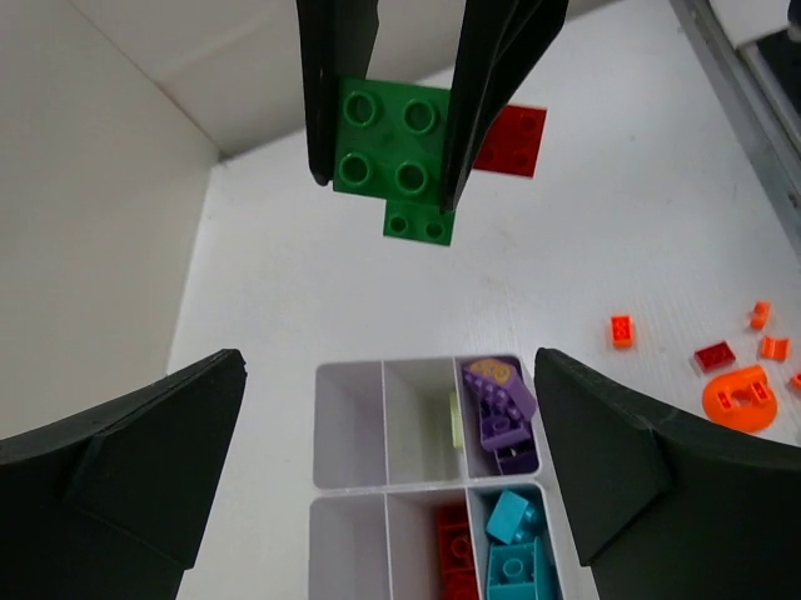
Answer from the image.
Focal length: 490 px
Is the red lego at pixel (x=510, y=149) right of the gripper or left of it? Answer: Right.
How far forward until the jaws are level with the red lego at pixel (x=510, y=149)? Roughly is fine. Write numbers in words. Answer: Five inches.
